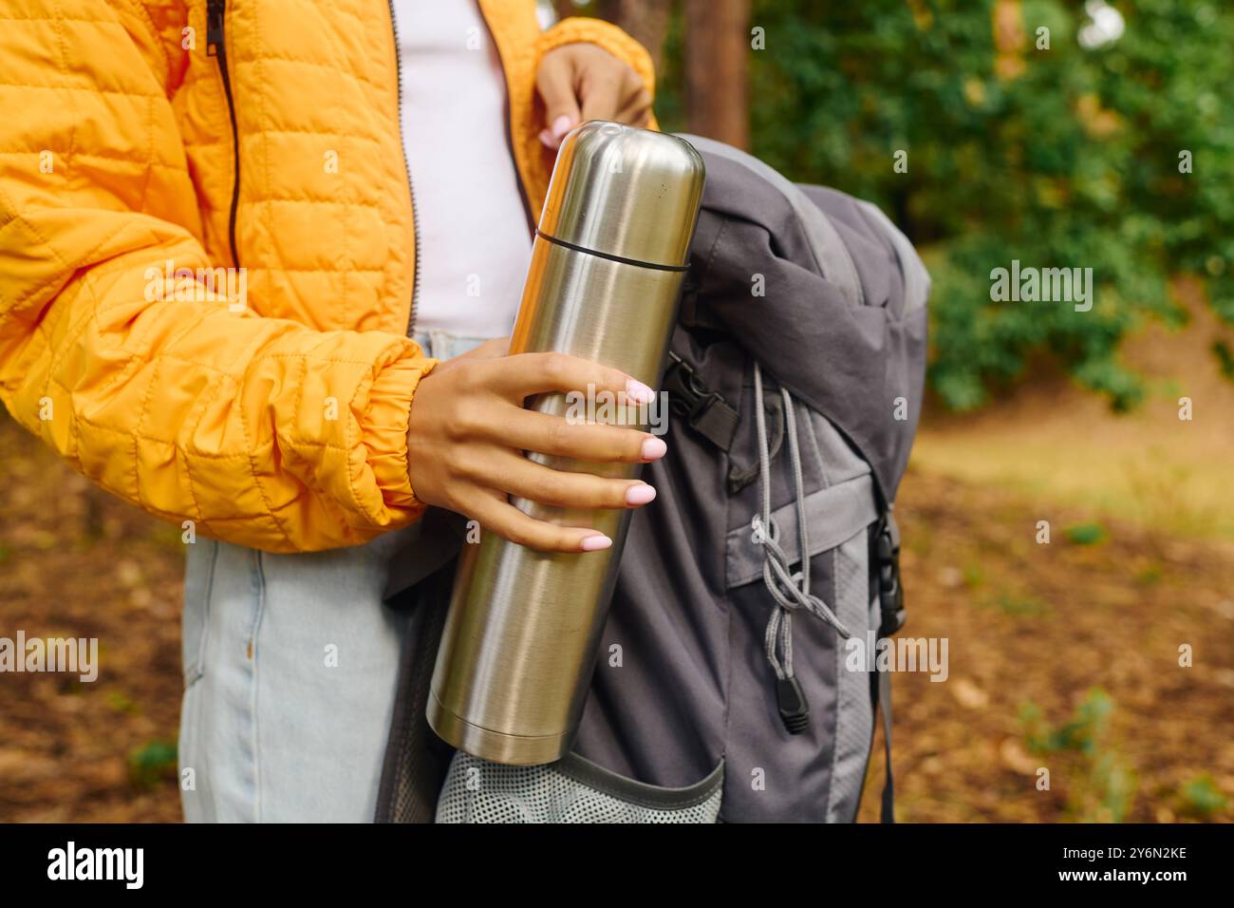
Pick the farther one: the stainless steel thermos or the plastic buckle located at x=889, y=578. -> Probably the plastic buckle.
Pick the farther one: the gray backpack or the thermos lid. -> Probably the gray backpack.
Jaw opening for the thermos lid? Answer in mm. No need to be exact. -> 67 millimeters, roughly.
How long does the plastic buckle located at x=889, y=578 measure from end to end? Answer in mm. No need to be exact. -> It measures roughly 68 millimeters.
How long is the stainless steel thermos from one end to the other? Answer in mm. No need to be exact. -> I'd say 298 millimeters.
